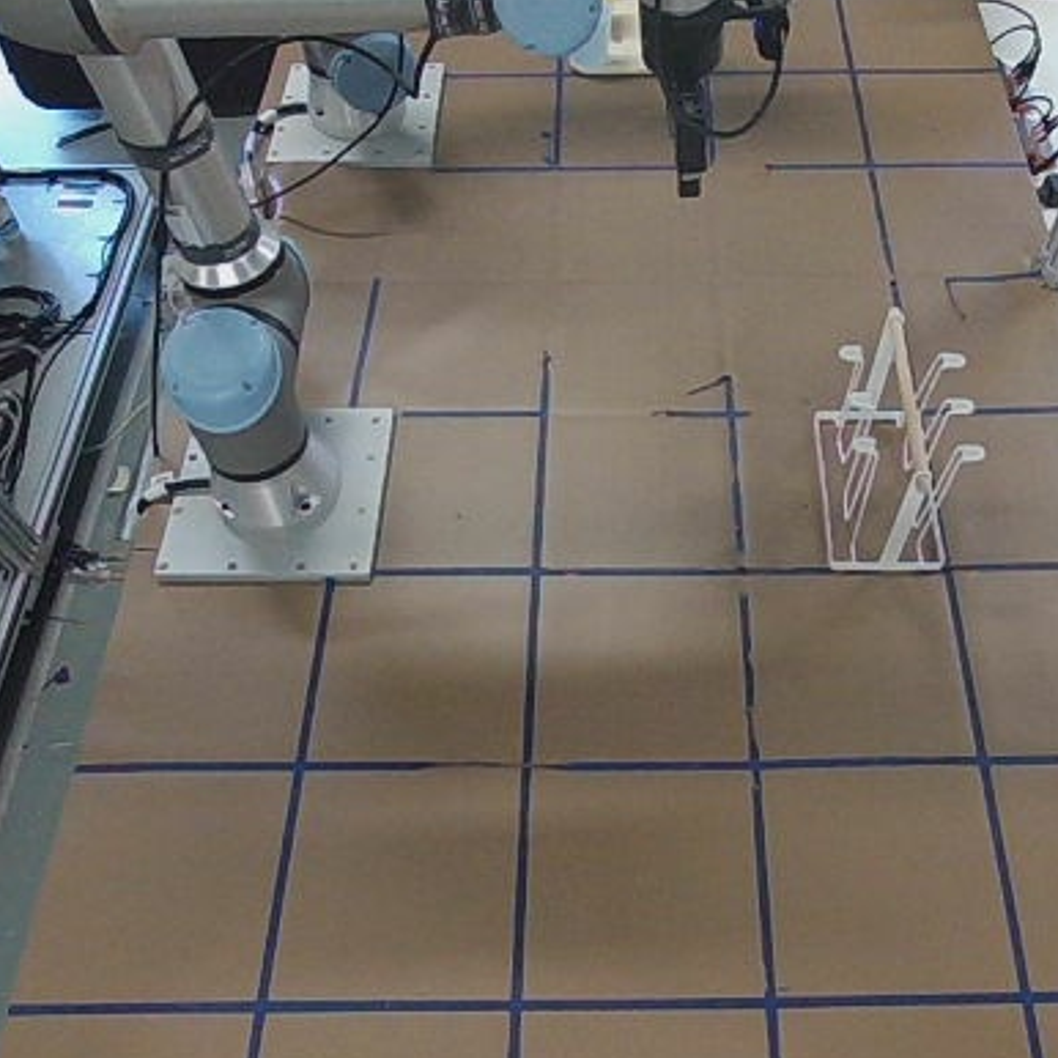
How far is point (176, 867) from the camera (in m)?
1.01
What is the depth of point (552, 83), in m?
1.64
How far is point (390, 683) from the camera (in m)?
1.11
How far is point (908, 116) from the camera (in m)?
1.59
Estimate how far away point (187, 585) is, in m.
1.18
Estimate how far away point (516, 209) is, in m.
1.50
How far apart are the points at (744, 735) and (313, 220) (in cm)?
97.9
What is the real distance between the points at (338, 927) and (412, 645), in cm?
31.3
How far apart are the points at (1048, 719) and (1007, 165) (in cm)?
92.0
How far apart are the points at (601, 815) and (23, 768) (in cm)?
145.7
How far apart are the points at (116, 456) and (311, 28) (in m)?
1.83
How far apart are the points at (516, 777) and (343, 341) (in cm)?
67.5
